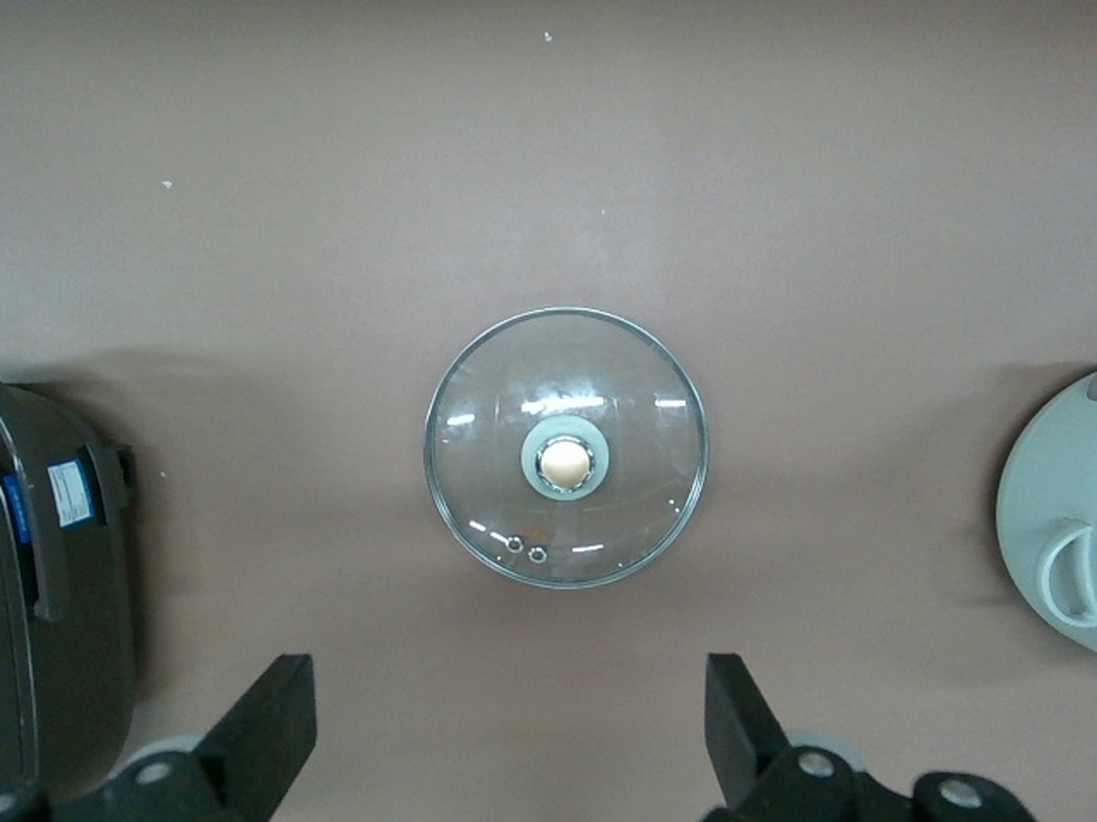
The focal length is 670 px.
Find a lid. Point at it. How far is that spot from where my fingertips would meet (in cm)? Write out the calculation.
Where the fingertips would meet: pixel (512, 669), depth ≈ 16.4 cm
Lid: pixel (566, 447), depth ≈ 54.6 cm
Ahead = object depth − fingertip depth = 54.6 − 16.4 = 38.2 cm
Right of the fingertips ≈ 2.1 cm
Down from the fingertips ≈ -3.8 cm
Straight-line distance = √(ahead² + right² + down²) = √(38.2² + 2.1² + (-3.8)²) = 38.4 cm
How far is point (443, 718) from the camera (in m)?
0.596
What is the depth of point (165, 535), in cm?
58.1
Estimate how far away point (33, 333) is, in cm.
56.3
